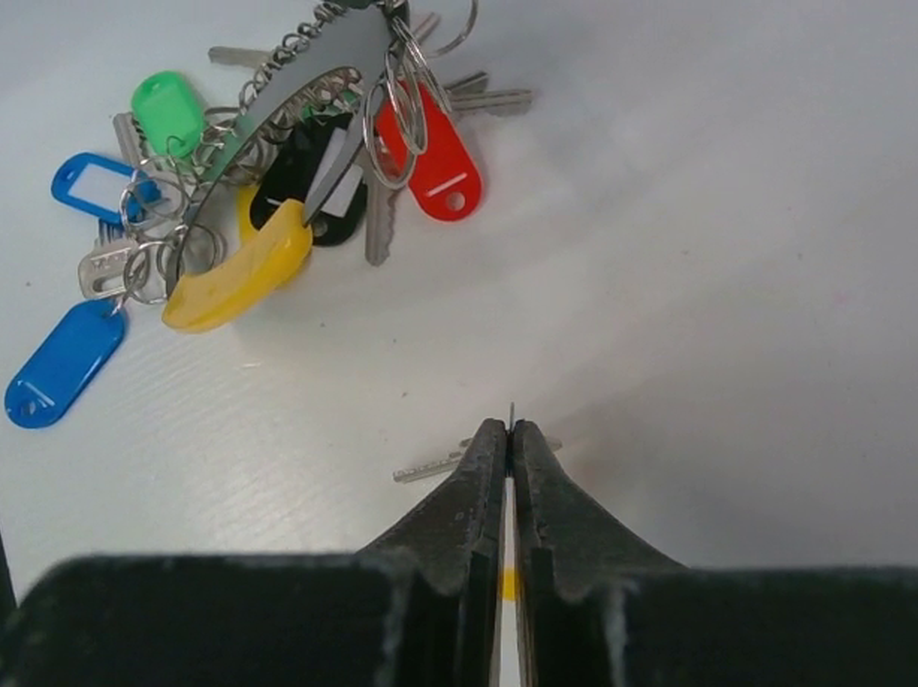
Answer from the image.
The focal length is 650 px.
Operator: If a tracker's offset is estimated x minus true x (rightward positive), and it put the estimate on the red tag located at (447,187) when the truth was the blue tag located at (85,336), is the offset negative or positive?
Robot: positive
Operator: Sweeping a sheet leftward across the whole view, which ends up covered last: the red tag located at (447,187) or the blue tag located at (85,336)?
Robot: the blue tag
